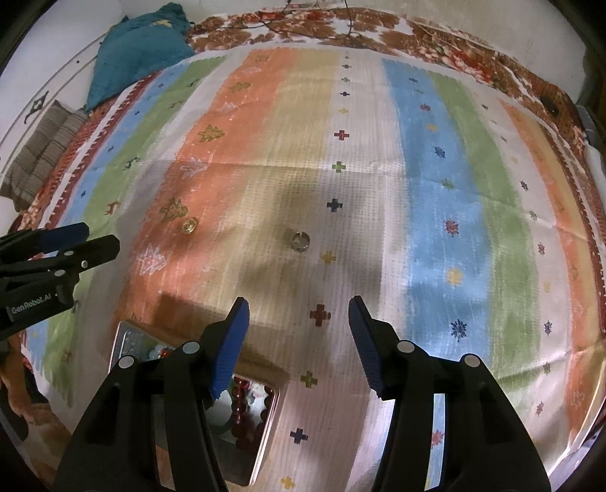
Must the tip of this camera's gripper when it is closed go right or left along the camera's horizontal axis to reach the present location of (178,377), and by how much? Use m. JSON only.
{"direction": "left", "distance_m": 0.041}

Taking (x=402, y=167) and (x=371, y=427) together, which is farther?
(x=402, y=167)

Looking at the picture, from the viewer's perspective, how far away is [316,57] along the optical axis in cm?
38.1

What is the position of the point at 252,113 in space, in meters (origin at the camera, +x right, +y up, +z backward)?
(-0.077, 0.206, -0.311)

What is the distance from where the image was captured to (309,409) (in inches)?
6.42

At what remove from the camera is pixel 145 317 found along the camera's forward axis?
0.200 meters

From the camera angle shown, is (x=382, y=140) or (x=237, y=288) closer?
(x=237, y=288)

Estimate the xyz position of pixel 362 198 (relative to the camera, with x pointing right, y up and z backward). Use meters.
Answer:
(0.064, 0.052, -0.241)

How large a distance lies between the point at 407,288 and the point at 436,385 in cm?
15.0

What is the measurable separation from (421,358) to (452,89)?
0.557 meters

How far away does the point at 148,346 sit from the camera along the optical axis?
173mm

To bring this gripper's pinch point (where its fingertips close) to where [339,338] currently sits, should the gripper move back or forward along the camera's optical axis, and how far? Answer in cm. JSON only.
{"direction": "forward", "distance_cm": 5.8}

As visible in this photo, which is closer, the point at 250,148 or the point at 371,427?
the point at 371,427

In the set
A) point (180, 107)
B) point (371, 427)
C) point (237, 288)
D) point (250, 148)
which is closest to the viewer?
point (371, 427)

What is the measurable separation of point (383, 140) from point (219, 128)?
23.7 cm

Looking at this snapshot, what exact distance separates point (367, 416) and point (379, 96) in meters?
0.435

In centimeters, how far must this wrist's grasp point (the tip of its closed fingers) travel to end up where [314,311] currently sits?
7.4

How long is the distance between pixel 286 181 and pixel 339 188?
60 mm

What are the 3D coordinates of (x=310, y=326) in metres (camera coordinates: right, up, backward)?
(0.007, -0.069, -0.195)

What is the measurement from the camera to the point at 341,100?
313 millimetres

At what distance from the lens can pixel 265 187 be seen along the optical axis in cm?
25.6

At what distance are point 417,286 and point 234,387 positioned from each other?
194 millimetres

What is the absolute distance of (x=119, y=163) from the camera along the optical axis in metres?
0.300

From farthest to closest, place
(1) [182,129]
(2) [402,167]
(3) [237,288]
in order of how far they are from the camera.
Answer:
(1) [182,129] > (2) [402,167] > (3) [237,288]

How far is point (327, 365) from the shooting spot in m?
0.178

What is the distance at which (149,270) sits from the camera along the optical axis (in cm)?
21.8

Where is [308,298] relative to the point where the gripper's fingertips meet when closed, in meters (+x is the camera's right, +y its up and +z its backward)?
(0.005, -0.009, -0.076)
